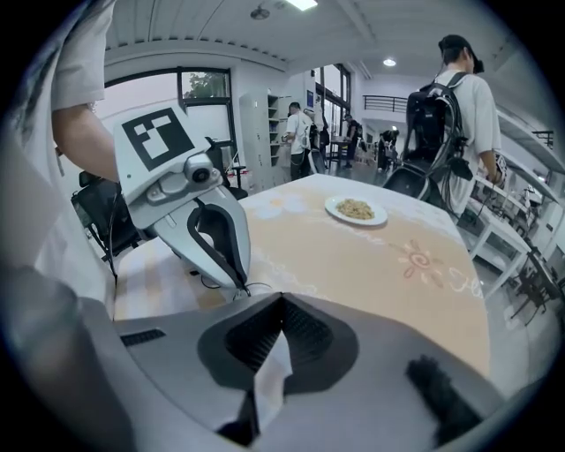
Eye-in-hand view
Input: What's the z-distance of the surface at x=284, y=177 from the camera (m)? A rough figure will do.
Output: approx. 2.79 meters
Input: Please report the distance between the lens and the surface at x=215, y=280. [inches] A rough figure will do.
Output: approx. 5 inches
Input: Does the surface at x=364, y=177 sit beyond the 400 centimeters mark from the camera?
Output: no
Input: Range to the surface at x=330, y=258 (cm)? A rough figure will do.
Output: approx. 19 centimeters
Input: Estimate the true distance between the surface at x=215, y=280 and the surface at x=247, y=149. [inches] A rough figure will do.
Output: approx. 103 inches
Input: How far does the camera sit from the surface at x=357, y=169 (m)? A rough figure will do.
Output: approx. 3.53 meters
